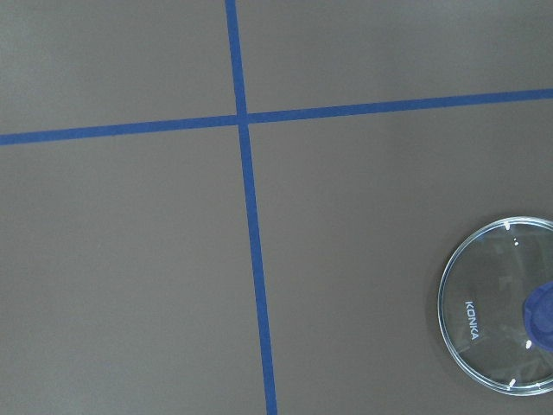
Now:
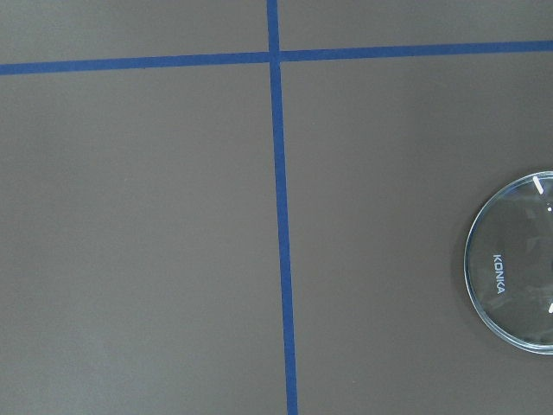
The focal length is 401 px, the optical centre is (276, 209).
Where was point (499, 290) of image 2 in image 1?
[473, 335]
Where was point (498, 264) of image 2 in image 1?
[470, 311]
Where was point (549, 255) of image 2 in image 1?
[519, 297]
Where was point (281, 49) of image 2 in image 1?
[248, 112]
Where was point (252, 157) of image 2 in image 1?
[226, 217]
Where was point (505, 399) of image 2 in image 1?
out of view
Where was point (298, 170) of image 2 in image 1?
[271, 228]
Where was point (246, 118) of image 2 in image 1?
[218, 180]
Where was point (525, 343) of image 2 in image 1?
[500, 385]
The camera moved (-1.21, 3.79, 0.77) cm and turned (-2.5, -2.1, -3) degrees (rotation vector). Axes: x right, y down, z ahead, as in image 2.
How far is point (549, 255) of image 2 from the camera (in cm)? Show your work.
In image 1: (519, 297)
Lens distortion: small
Without the rotation = (519, 297) rotated by (2.5, 2.1, 3) degrees = (533, 294)
Parallax in y = 294 − 255 = 39 px
Pixels from centre = 294 − 209 = 85 px
Depth = (focal length × move down − pixels from centre × move ahead) / parallax = (401 × 3.79 − 85 × 0.77) / 39 = (1519.79 − 65.45) / 39 = 1454.34 / 39 = 37.3 cm
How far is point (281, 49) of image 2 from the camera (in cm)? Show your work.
In image 1: (248, 112)
Lens distortion: small
Without the rotation = (248, 112) rotated by (2.5, 2.1, 3) degrees = (268, 92)
Parallax in y = 92 − 49 = 43 px
Pixels from centre = 92 − 209 = -117 px
Depth = (focal length × move down − pixels from centre × move ahead) / parallax = (401 × 3.79 − (-117) × 0.77) / 43 = (1519.79 − (-90.09)) / 43 = 1609.88 / 43 = 37.4 cm
